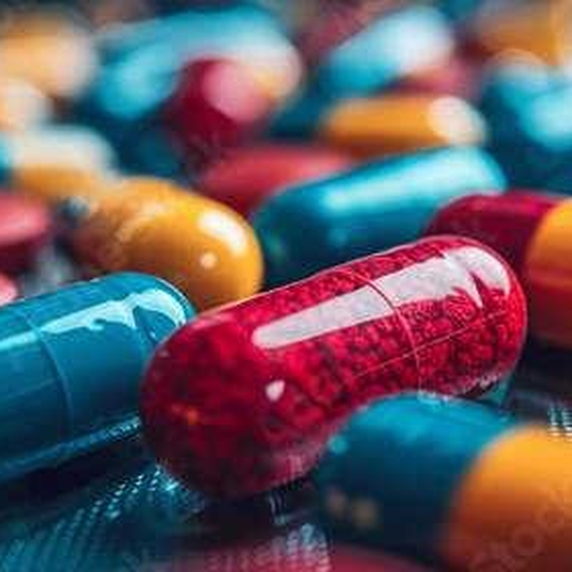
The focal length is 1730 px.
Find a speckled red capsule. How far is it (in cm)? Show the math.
Position in the image: (327, 360)
Endpoints: (144, 434), (515, 282)
Apparent size = √((515 - 144)² + (434 - 282)²) = 401 px
True size ≈ 1.9 cm
Distance from the camera = focal length · true size / apparent size = 1730 · 1.9 / 401 = 8.2 cm
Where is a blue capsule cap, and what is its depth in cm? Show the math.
Position in the image: (364, 209)
Endpoints: (262, 248), (491, 160)
Apparent size = √((491 - 262)² + (248 - 160)²) = 245 px
True size ≈ 1.5 cm
Distance from the camera = focal length · true size / apparent size = 1730 · 1.5 / 245 = 10.6 cm
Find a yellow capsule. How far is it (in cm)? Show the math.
Position in the image: (172, 240)
Endpoints: (88, 213), (262, 272)
Apparent size = √((262 - 88)² + (272 - 213)²) = 184 px
True size ≈ 1.1 cm
Distance from the camera = focal length · true size / apparent size = 1730 · 1.1 / 184 = 10.3 cm
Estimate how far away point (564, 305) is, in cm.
9.5
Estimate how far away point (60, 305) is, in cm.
8.7
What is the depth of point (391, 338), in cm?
8.5
